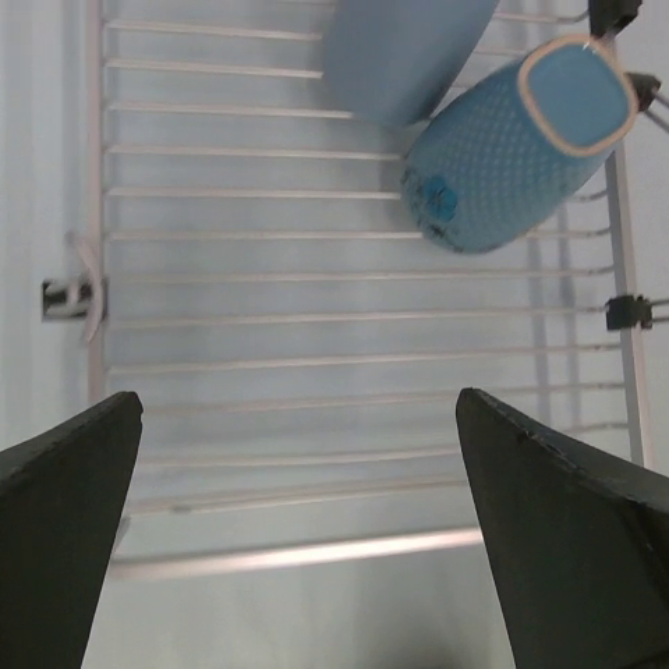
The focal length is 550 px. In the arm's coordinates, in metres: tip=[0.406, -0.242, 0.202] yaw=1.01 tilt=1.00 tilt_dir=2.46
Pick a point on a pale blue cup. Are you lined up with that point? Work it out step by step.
Pale blue cup: at (397, 55)
Going straight down, the gripper lands at: (246, 401)
Error right in the picture ≈ 0.065 m
Error up in the picture ≈ 0.165 m
Picture right, in the arm's axes = (cos(yaw), sin(yaw)) = (cos(1.01), sin(1.01)) = (0.532, 0.847)
Picture up, in the arm's axes = (-sin(yaw), cos(yaw)) = (-0.847, 0.532)
Move = error right × picture right + error up × picture up = 0.065 × (0.532, 0.847) + 0.165 × (-0.847, 0.532) = (-0.105, 0.143) m
Target = tip + move = (0.406, -0.242) + (-0.105, 0.143) = (0.301, -0.099) m
Length of the move = √((-0.105)² + 0.143²) = 0.177 m
Lined up (within 0.02 m)? 0.177 ≥ 0.02, so no
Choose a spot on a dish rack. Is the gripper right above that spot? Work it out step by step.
Dish rack: at (297, 342)
Going straight down, the gripper lands at: (246, 401)
Error right in the picture ≈ 0.032 m
Error up in the picture ≈ 0.037 m
Picture right, in the arm's axes = (cos(yaw), sin(yaw)) = (cos(1.01), sin(1.01)) = (0.532, 0.847)
Picture up, in the arm's axes = (-sin(yaw), cos(yaw)) = (-0.847, 0.532)
Move = error right × picture right + error up × picture up = 0.032 × (0.532, 0.847) + 0.037 × (-0.847, 0.532) = (-0.014, 0.047) m
Target = tip + move = (0.406, -0.242) + (-0.014, 0.047) = (0.392, -0.195) m
Length of the move = √((-0.014)² + 0.047²) = 0.049 m
Lined up (within 0.02 m)? 0.049 ≥ 0.02, so no
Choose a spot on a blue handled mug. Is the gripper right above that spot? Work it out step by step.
Blue handled mug: at (530, 133)
Going straight down, the gripper lands at: (246, 401)
Error right in the picture ≈ 0.106 m
Error up in the picture ≈ 0.109 m
Picture right, in the arm's axes = (cos(yaw), sin(yaw)) = (cos(1.01), sin(1.01)) = (0.532, 0.847)
Picture up, in the arm's axes = (-sin(yaw), cos(yaw)) = (-0.847, 0.532)
Move = error right × picture right + error up × picture up = 0.106 × (0.532, 0.847) + 0.109 × (-0.847, 0.532) = (-0.036, 0.148) m
Target = tip + move = (0.406, -0.242) + (-0.036, 0.148) = (0.370, -0.094) m
Length of the move = √((-0.036)² + 0.148²) = 0.152 m
Lined up (within 0.02 m)? 0.152 ≥ 0.02, so no
